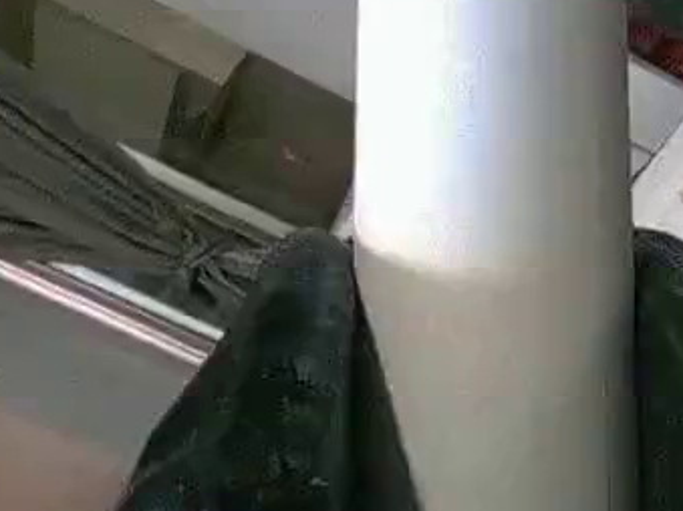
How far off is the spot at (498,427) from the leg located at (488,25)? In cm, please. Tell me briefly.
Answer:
Looks like 4.7 centimeters.
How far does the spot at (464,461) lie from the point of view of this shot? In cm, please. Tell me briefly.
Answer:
The camera is 9.0 centimeters from the spot at (464,461).
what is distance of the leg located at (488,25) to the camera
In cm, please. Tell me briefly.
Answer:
Somewhere near 9.2 centimeters.
